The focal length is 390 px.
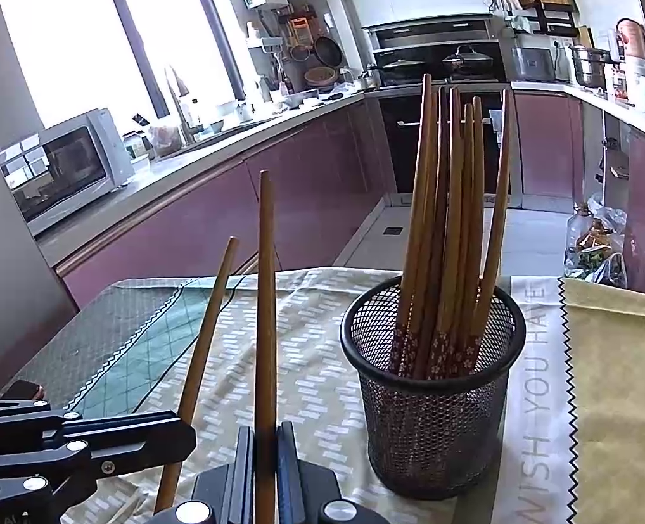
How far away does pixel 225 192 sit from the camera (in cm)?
115.3

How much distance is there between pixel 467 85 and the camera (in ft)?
6.65

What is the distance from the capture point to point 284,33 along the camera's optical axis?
8.064 feet

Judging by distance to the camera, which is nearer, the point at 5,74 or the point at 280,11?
the point at 5,74

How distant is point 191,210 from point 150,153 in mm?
696

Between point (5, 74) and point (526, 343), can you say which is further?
point (5, 74)

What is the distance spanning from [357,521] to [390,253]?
2001 mm

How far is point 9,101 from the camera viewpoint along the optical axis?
96.0 cm

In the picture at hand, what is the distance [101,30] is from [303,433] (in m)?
1.97

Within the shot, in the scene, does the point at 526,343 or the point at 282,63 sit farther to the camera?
the point at 282,63

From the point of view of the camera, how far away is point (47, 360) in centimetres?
40.4

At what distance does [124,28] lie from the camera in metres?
1.52

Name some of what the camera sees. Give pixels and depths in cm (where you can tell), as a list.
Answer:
- microwave (63, 164): 83.6 cm
- black mesh holder (433, 398)

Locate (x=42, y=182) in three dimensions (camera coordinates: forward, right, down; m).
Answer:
(0.799, -0.693, -0.245)

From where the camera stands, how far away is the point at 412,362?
20.3 cm

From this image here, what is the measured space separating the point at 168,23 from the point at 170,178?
5.024 feet

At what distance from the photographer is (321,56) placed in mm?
2625

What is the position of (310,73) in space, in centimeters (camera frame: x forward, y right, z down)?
(266.2, -3.6, -141.0)
